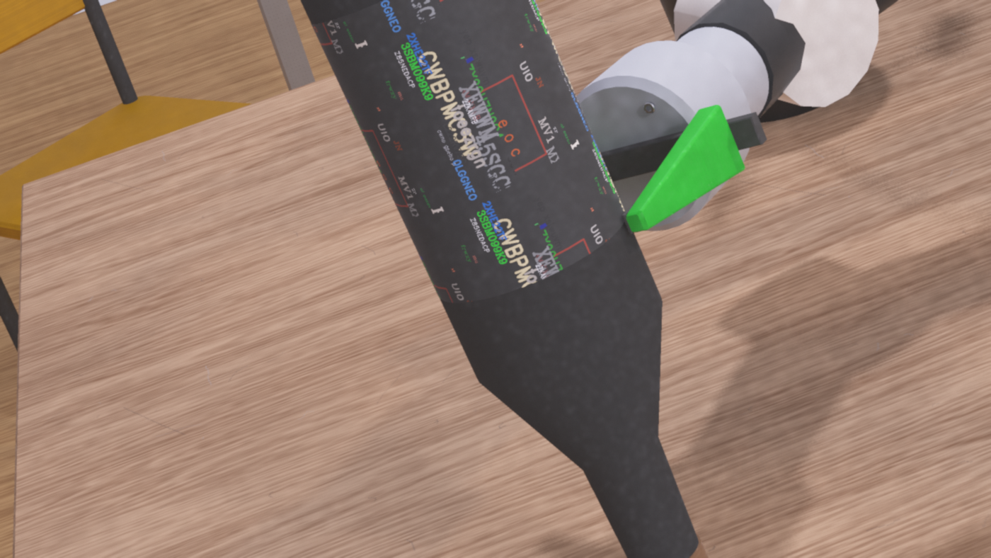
Point 570,79 appears at a camera distance of 1182 millimeters.
Measured in 3D, the distance from point 570,79 to point 846,365 is 460 millimeters.
The camera is separated from point 846,365 by 775 millimeters.
Along the camera's viewing axis, point 677,557 is 637 millimeters out.
The range from the camera to point 946,162 is 922 millimeters.
Seen from the camera, point 304,62 lies at a depth of 3517 millimeters.
From point 677,557 to point 643,120 it is 175 millimeters.
The picture puts point 643,120 at a depth of 671 millimeters.
